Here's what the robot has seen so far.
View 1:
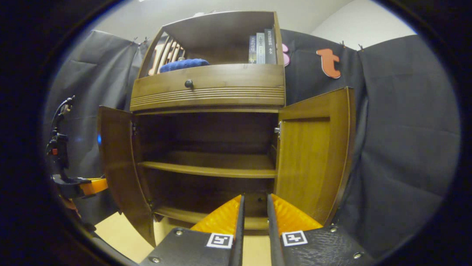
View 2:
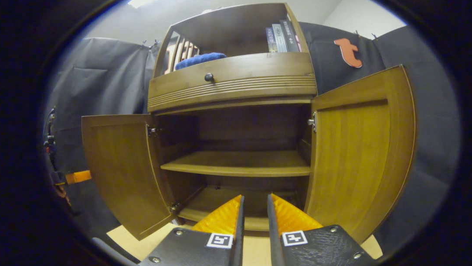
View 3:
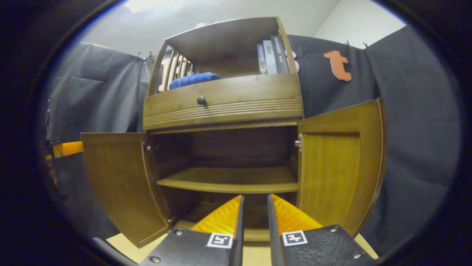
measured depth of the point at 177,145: 63 cm
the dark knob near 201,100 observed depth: 37 cm
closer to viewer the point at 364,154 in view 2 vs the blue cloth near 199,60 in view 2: the point at 364,154 in view 2
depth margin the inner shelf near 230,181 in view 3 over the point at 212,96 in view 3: 10 cm
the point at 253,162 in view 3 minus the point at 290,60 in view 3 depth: 29 cm
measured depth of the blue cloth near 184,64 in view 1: 40 cm
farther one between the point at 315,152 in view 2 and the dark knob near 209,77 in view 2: the dark knob near 209,77 in view 2
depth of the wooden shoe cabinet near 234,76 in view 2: 33 cm
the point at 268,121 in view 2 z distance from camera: 62 cm
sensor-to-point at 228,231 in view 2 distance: 7 cm
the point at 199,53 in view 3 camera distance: 69 cm
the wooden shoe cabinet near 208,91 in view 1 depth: 37 cm
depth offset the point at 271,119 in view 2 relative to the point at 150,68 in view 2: -12 cm
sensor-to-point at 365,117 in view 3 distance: 10 cm
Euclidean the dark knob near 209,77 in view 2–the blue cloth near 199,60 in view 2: 12 cm
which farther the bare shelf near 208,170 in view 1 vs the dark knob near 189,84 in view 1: the bare shelf
